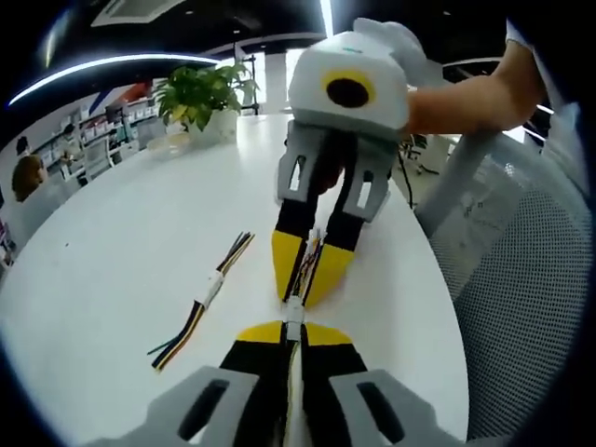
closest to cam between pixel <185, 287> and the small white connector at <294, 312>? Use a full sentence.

Between pixel <185, 287> and the small white connector at <294, 312>, the one that comes first in depth is the small white connector at <294, 312>.

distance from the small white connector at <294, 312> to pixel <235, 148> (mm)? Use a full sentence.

As the crow flies, the small white connector at <294, 312> to pixel <235, 148> is 535 mm.

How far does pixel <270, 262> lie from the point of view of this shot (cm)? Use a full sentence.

The depth of pixel <270, 262> is 18.1 cm.

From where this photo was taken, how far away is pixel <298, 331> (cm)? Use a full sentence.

The distance between the lens and pixel <298, 331> is 12.0 cm.

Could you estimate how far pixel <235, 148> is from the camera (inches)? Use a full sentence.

The z-distance from the camera to pixel <235, 148> is 20.9 in.

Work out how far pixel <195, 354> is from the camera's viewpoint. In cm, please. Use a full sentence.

Pixel <195, 354> appears at a camera distance of 10.7 cm.

